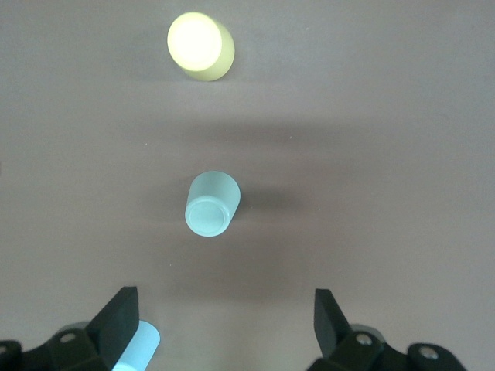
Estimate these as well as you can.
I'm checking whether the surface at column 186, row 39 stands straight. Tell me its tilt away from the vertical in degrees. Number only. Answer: 85
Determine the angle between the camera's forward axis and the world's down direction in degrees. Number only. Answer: 19
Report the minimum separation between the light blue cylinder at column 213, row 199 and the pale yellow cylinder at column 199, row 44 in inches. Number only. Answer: 4.8
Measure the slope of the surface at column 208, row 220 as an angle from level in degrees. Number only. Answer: 1
